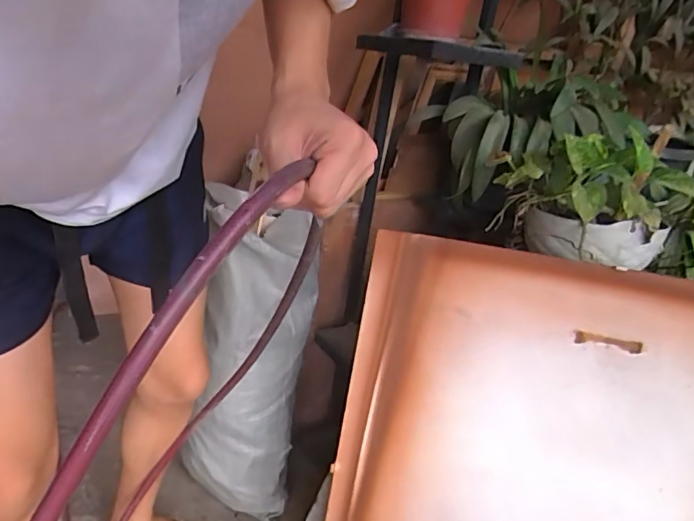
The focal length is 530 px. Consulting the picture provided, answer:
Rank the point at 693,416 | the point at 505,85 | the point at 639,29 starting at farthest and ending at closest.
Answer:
1. the point at 639,29
2. the point at 505,85
3. the point at 693,416

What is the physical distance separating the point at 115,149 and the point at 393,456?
60.1 centimetres

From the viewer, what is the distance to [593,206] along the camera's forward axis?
2.333 feet

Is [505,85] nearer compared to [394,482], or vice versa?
[394,482]

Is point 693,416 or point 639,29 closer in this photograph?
point 693,416

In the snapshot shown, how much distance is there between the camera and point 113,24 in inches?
9.57

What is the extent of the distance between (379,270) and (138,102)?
0.45m

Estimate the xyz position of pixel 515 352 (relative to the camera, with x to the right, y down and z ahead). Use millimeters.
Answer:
(225, 123, 731)

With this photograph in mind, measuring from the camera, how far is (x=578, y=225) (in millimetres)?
765

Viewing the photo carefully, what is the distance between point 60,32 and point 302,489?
113.4cm

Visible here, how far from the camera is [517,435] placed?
2.487 ft

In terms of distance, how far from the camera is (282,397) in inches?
40.05

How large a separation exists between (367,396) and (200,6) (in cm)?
58.0

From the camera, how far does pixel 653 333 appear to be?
69.2cm

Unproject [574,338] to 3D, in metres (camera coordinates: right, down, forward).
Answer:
(0.295, 0.101, 0.714)

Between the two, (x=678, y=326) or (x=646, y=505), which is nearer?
(x=678, y=326)

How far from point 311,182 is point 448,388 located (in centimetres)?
48.9

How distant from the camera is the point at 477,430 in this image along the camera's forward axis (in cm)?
75.6

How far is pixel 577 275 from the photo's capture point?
0.69m

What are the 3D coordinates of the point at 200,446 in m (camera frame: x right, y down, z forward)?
(-0.287, 0.362, 1.019)

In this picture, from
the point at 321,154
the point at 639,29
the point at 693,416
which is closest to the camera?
the point at 321,154

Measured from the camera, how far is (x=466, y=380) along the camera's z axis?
74.0cm

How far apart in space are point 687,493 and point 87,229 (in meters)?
0.83
